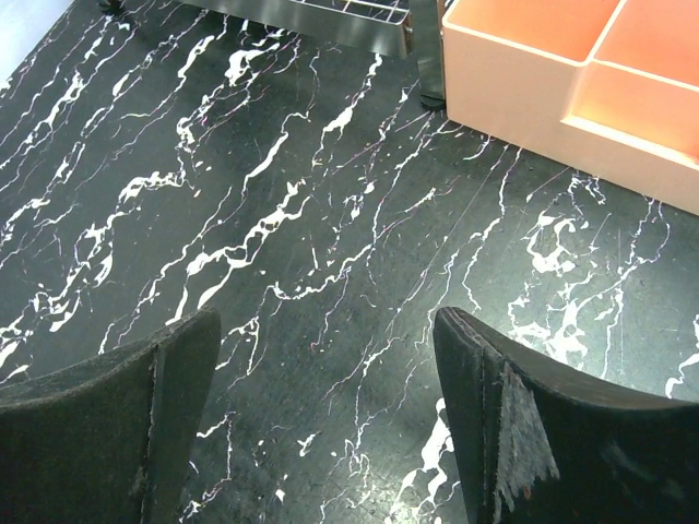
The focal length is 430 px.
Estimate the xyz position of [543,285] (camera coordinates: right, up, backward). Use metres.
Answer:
(0.123, -0.012, -0.273)

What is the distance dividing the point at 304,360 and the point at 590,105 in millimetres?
252

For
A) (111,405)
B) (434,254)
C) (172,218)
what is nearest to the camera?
(111,405)

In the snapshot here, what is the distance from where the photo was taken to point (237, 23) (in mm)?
410

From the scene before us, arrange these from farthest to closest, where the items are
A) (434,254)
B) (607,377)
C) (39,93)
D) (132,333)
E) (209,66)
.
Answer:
1. (39,93)
2. (209,66)
3. (132,333)
4. (434,254)
5. (607,377)

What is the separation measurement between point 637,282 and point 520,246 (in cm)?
7.1

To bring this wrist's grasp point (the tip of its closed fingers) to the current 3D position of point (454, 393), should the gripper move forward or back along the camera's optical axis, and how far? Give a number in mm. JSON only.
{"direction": "back", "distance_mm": 24}

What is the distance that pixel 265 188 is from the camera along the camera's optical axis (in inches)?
13.57

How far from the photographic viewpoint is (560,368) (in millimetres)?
90

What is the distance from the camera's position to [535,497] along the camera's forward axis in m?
0.077

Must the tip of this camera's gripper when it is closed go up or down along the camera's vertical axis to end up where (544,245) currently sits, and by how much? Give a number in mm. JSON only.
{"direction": "up", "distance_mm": 30}

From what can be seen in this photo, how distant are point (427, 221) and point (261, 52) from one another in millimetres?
230

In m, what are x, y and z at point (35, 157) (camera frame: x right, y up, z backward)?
(-0.312, 0.107, -0.421)

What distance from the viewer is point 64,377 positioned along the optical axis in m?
0.083

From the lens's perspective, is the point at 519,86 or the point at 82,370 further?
the point at 519,86

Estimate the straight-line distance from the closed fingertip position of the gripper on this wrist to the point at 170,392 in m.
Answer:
0.059

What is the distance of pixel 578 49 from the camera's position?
0.279 meters

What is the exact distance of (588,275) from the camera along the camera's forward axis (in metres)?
0.268

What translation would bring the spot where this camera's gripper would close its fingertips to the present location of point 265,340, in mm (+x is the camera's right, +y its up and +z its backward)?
(-52, -36, -156)

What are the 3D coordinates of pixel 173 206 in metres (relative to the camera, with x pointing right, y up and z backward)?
(-0.150, 0.050, -0.361)

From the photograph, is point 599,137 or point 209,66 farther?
point 209,66

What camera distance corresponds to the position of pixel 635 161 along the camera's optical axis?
253 mm

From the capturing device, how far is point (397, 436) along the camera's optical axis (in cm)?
26.6

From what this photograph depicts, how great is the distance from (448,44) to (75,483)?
0.891 ft

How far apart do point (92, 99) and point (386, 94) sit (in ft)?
0.985

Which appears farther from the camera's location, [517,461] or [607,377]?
[607,377]

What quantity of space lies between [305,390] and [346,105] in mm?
225
